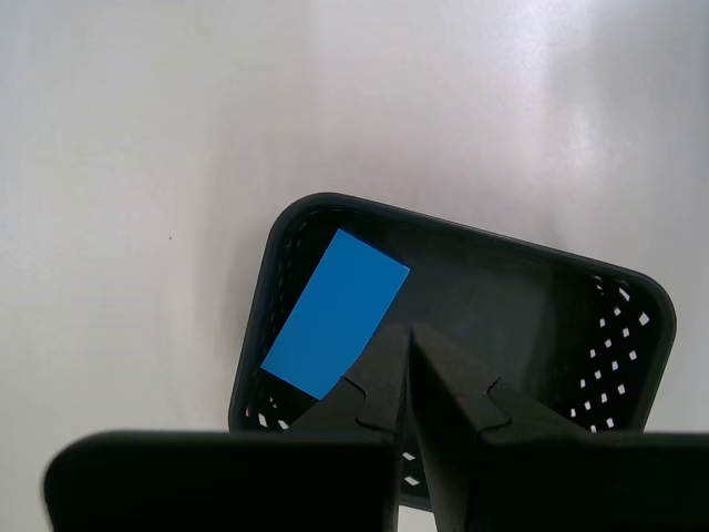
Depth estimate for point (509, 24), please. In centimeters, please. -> Looks like 24.9 cm.
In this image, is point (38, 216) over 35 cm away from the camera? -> No
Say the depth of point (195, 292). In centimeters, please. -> I'd estimate 25.5 cm.
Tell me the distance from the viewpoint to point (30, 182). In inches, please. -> Approximately 9.7 in.
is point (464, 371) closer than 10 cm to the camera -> Yes
